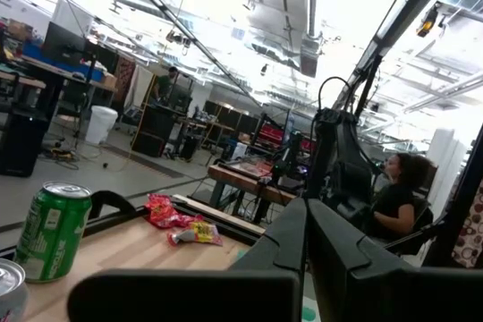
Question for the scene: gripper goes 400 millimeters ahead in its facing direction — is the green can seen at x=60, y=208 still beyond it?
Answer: No.
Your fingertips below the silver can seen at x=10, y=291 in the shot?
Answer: No.
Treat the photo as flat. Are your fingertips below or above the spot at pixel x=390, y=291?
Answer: Above.
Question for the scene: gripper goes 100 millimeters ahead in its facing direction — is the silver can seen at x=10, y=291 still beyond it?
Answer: No.
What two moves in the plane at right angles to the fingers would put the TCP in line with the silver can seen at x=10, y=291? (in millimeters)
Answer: 195 millimeters to the left, then 93 millimeters down.
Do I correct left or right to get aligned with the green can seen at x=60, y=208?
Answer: Left.
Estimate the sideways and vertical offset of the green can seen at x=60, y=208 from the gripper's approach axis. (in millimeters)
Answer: 289 millimeters to the left, then 121 millimeters down.
